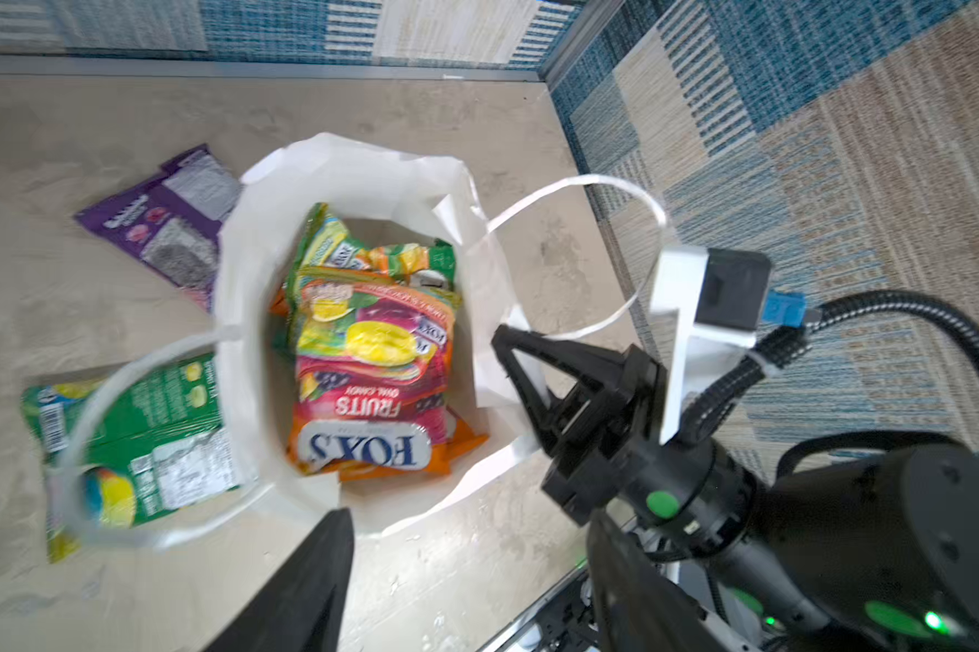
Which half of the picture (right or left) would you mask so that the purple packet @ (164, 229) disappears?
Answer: Left.
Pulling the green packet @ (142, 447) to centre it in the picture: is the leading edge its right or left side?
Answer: Right.
